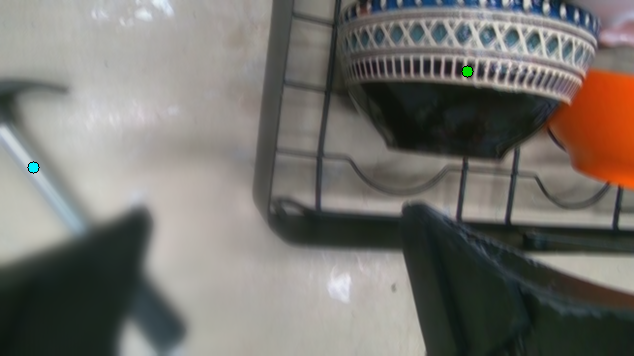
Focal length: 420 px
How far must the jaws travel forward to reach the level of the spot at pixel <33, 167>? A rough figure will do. 2 inches
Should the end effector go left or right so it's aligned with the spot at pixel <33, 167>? left
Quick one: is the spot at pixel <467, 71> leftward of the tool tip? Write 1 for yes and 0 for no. 0
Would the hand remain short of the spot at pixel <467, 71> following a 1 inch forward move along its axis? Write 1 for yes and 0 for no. 1
